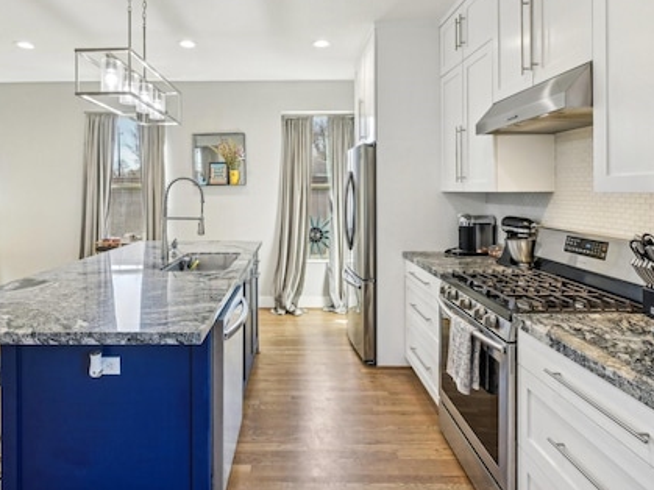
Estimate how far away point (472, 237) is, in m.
3.402
